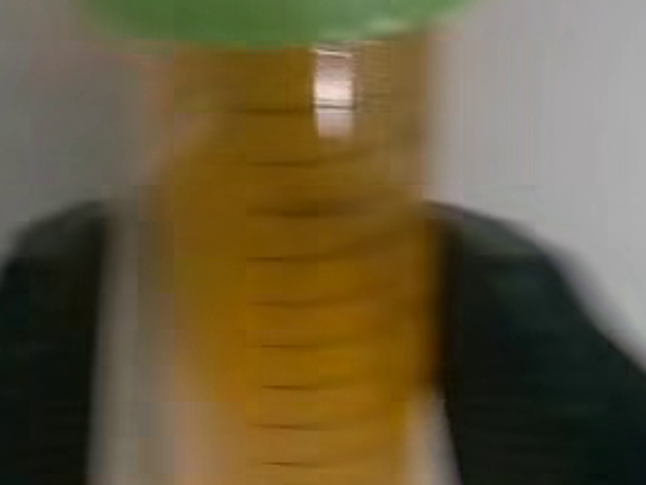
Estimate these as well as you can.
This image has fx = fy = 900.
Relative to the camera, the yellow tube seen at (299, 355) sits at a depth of 3.4 in.
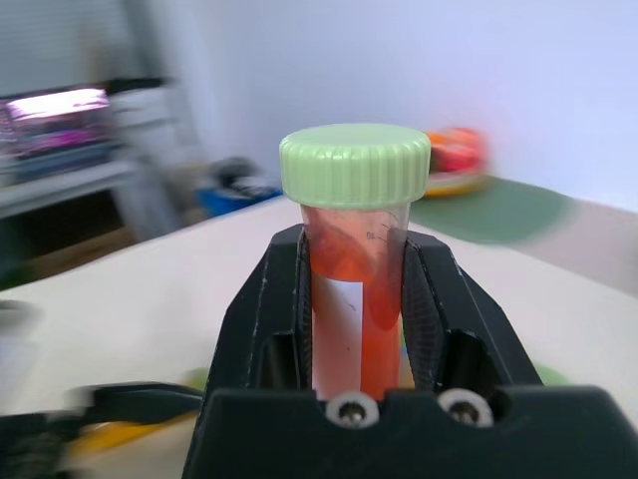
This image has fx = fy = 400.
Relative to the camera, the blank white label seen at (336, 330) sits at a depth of 3.7 in.
